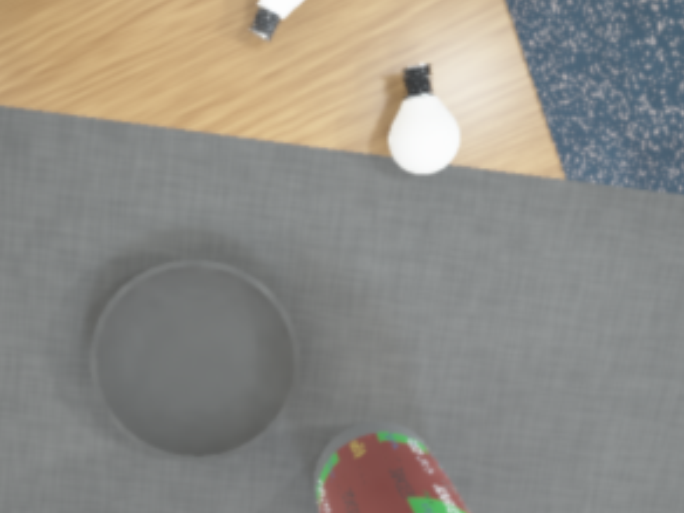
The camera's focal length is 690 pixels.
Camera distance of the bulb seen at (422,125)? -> About 308 mm
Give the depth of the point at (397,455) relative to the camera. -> About 313 mm
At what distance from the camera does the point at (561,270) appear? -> About 357 mm
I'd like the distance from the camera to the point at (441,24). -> About 333 mm
